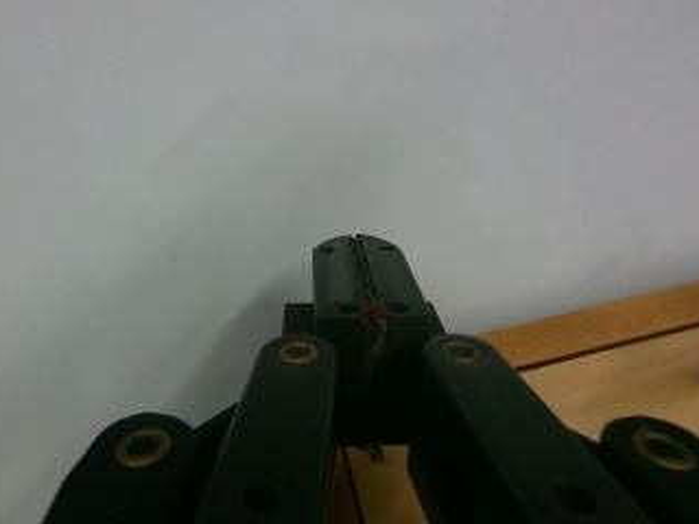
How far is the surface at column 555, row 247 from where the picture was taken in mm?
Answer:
138
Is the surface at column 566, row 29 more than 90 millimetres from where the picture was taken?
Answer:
yes
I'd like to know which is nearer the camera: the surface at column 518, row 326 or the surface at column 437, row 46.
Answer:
surface at column 518, row 326
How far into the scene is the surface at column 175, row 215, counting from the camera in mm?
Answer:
136
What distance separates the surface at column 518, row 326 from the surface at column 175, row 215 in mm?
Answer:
100
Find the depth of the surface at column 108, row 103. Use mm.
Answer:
151
